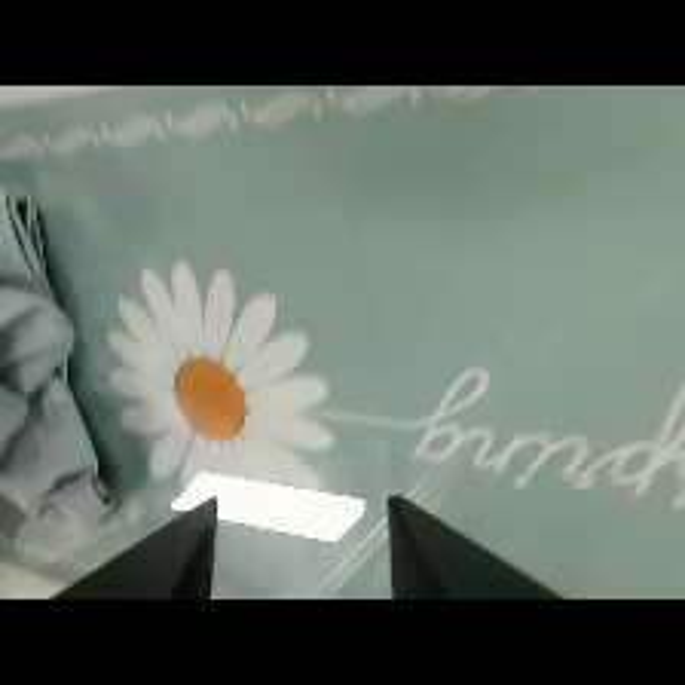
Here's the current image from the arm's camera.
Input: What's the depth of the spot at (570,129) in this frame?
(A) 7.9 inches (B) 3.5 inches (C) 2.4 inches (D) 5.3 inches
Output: A
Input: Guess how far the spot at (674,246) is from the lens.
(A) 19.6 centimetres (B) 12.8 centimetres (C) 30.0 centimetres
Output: A
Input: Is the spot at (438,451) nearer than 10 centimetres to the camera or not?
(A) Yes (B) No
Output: B
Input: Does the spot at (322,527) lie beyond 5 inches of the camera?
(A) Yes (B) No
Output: A
